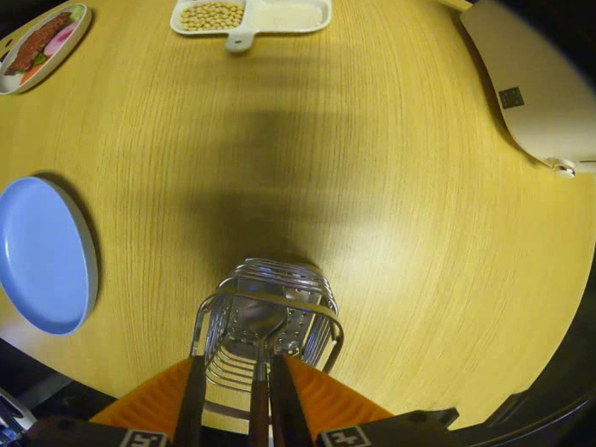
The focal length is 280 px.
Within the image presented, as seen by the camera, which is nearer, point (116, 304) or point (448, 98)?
point (448, 98)

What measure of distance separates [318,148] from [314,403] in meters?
0.196

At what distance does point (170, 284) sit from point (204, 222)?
76 mm

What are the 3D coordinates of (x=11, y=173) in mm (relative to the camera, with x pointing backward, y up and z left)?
(-223, 99, 373)

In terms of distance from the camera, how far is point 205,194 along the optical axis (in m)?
0.224

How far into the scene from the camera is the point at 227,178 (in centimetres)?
22.2

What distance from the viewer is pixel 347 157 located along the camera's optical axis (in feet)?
0.715

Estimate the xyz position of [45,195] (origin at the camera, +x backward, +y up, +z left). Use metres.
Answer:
(-0.215, 0.047, 0.270)

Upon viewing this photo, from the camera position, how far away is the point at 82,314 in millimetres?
225

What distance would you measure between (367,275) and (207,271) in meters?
0.137

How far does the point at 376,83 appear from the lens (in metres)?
0.211

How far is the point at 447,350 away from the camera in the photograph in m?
0.233

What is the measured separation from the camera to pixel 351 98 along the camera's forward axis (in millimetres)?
213

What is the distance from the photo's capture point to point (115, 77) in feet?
0.705

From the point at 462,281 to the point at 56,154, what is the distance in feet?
1.473

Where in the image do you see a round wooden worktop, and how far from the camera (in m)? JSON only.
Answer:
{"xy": [386, 191], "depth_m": 0.219}

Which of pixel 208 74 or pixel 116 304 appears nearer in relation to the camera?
pixel 208 74
